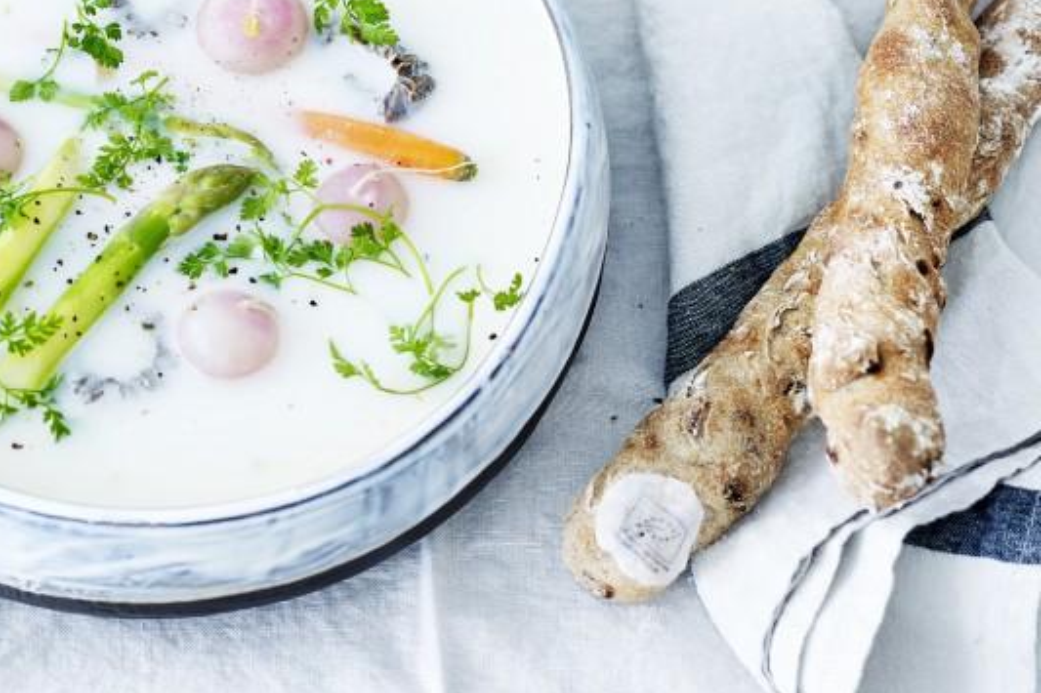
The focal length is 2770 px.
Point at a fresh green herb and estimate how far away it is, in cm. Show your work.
Location: (299, 239)
Endpoints: (182, 258), (415, 246)
Size in pixels = sqrt((415 - 182)^2 + (258 - 246)^2) = 233 px
Real size ≈ 6.6 cm
Depth = focal length * real size / size in pixels = 2770 * 6.6 / 233 = 78.5 cm
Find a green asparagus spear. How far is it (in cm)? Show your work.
Location: (124, 266)
Endpoints: (2, 383), (245, 166)
Size in pixels = sqrt((245 - 2)^2 + (383 - 166)^2) = 326 px
Real size ≈ 9.1 cm
Depth = focal length * real size / size in pixels = 2770 * 9.1 / 326 = 77.3 cm
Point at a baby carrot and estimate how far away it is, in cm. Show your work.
Location: (387, 145)
Endpoints: (295, 116), (475, 170)
Size in pixels = sqrt((475 - 295)^2 + (170 - 116)^2) = 188 px
Real size ≈ 5.4 cm
Depth = focal length * real size / size in pixels = 2770 * 5.4 / 188 = 79.6 cm
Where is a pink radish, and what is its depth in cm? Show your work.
Location: (252, 26)
Endpoints: (196, 30), (305, 20)
Size in pixels = sqrt((305 - 196)^2 + (30 - 20)^2) = 109 px
Real size ≈ 3.2 cm
Depth = focal length * real size / size in pixels = 2770 * 3.2 / 109 = 81.3 cm
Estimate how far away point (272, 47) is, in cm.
81.2
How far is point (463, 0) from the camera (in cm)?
82.5
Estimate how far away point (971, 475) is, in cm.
78.7
